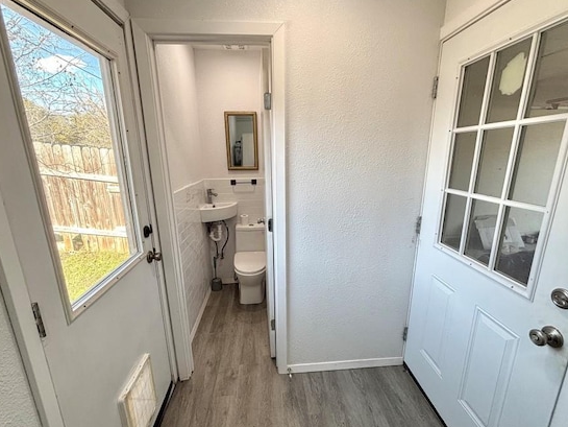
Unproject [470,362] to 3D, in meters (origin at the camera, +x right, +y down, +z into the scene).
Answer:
(0.88, 0.71, 1.21)

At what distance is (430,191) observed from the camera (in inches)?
59.4

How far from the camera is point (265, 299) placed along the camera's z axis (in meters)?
2.69

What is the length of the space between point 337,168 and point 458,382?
4.15 ft

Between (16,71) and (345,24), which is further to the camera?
(345,24)

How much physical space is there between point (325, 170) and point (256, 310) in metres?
1.63

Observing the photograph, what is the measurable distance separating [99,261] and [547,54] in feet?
5.93

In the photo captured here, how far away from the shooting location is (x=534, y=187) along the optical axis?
38.2 inches

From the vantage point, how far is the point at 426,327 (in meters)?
1.55

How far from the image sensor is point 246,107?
2.80 metres

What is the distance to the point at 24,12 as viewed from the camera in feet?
2.49

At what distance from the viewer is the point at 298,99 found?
4.69ft

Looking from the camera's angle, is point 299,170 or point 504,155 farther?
point 299,170

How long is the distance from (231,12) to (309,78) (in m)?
0.48

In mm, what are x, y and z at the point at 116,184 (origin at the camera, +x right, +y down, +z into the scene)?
(-748, -127, 1191)

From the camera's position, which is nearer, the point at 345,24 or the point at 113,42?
the point at 113,42

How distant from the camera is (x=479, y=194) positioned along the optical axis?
3.91 feet

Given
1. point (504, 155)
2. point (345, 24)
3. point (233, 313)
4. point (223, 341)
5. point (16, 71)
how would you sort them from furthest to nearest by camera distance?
point (233, 313) > point (223, 341) > point (345, 24) > point (504, 155) > point (16, 71)

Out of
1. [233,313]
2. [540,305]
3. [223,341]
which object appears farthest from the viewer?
[233,313]

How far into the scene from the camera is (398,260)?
1.67 m

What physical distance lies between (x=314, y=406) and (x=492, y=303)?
3.70 feet

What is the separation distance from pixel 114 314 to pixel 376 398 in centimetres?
154

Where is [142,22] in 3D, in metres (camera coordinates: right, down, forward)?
(-0.67, -0.90, 1.29)
